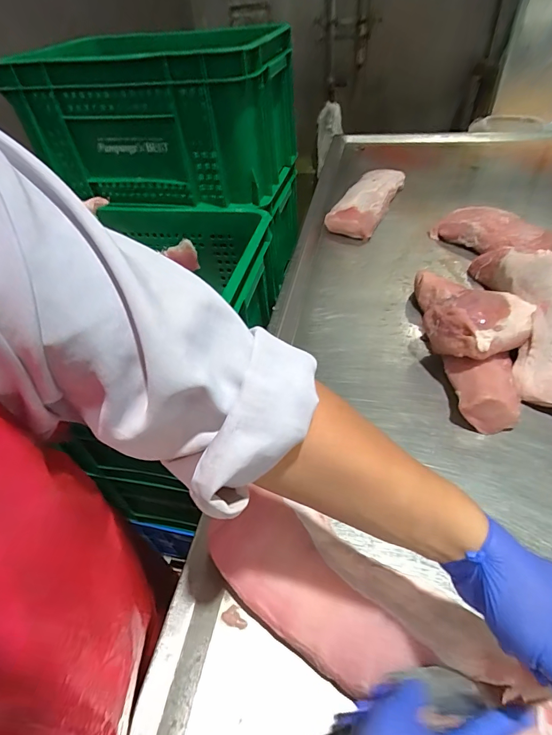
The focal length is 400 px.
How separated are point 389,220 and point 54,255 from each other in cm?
109.9

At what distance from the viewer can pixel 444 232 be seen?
3.372 feet

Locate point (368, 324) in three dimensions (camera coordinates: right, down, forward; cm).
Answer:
(18.4, -8.6, 78.5)

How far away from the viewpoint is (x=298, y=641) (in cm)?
39.0

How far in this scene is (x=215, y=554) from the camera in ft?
1.436

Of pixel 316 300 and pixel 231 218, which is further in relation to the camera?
pixel 316 300

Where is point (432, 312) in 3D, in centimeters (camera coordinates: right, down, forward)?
(26.2, -9.2, 66.1)

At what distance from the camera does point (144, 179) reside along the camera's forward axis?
774 millimetres

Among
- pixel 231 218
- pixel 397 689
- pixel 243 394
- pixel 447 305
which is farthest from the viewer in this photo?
pixel 231 218

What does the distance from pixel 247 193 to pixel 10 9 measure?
0.872m

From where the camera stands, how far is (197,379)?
0.241 m

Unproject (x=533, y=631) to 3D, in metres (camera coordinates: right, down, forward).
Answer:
(0.161, 0.165, 0.247)

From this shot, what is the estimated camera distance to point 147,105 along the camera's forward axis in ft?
2.261

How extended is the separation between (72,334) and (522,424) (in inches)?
25.00

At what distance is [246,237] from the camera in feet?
2.526

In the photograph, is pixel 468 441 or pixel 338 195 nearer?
pixel 468 441

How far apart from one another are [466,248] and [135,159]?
80.3cm

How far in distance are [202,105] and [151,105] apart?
0.099 meters

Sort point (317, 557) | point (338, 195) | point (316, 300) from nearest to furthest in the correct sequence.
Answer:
point (317, 557) < point (316, 300) < point (338, 195)

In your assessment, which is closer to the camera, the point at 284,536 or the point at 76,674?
the point at 76,674

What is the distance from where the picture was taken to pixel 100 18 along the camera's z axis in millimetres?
1106

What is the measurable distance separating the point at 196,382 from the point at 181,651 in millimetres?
325

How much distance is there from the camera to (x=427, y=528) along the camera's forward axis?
10.80 inches
